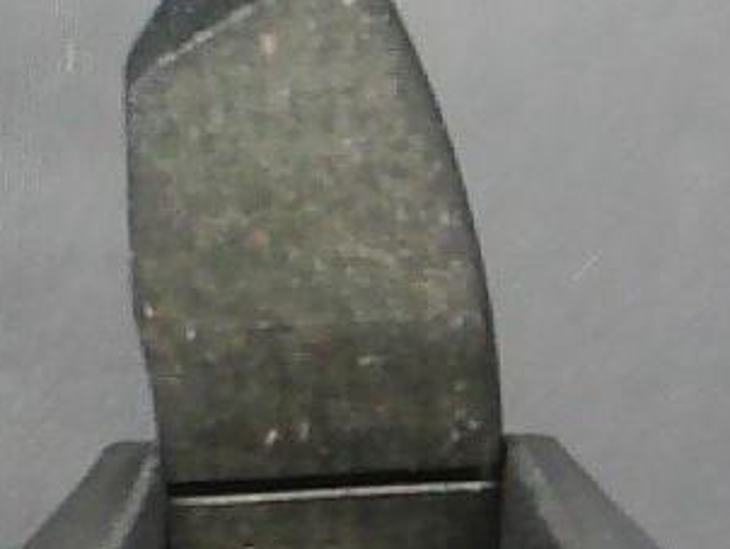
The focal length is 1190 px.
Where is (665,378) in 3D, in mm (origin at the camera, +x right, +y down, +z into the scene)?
(96, 33, 387)

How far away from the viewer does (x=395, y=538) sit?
0.122 m

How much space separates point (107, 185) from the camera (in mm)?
459

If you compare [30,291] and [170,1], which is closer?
[170,1]

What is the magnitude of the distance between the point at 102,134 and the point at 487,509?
0.379 meters

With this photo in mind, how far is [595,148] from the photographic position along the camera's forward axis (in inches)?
17.49

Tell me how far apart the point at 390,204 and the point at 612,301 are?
299 mm

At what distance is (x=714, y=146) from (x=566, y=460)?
342mm

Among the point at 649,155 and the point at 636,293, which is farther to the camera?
the point at 649,155

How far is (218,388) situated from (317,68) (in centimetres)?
3.3

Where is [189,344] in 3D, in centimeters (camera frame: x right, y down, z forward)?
(-1.7, 0.7, 11.7)

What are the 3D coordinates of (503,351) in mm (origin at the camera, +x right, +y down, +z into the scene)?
(46, 26, 398)

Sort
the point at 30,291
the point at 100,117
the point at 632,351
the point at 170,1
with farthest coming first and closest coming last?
1. the point at 100,117
2. the point at 30,291
3. the point at 632,351
4. the point at 170,1

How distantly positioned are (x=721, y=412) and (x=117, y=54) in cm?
28.4

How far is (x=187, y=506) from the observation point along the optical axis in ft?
0.392

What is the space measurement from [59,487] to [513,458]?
0.293m

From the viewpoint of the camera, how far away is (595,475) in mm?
370

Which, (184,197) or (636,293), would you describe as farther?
(636,293)

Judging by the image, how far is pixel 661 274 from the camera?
1.343ft

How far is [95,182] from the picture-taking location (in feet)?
1.510

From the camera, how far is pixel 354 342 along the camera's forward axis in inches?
4.67

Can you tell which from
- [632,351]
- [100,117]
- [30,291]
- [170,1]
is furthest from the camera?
[100,117]

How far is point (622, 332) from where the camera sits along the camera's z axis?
39.8cm
